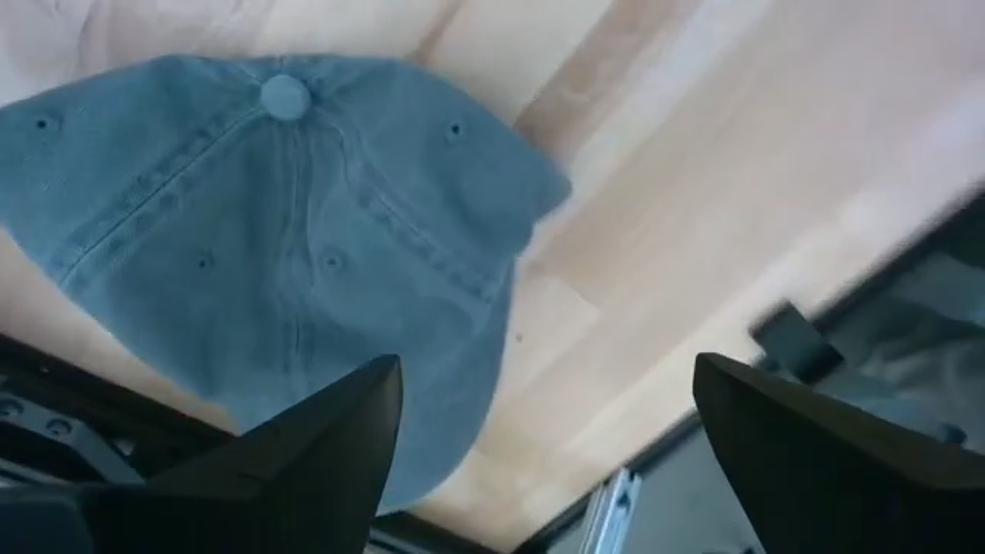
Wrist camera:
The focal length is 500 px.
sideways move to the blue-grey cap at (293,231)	8 cm to the left.
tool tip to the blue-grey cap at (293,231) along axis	8 cm.
